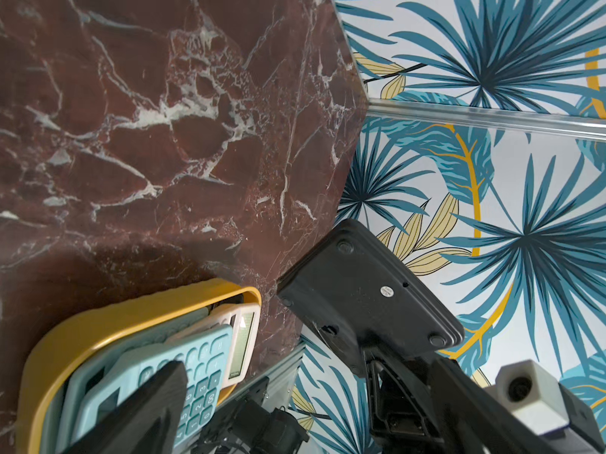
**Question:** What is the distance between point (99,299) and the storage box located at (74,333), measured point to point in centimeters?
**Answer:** approx 5.0 cm

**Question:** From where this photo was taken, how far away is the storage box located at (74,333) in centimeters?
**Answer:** Around 20.4 cm.

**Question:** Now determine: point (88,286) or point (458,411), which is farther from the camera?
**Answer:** Point (88,286) is more distant.

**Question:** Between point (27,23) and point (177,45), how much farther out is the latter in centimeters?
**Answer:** About 7.9 cm.

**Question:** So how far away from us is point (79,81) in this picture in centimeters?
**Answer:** Estimated at 19.4 cm.

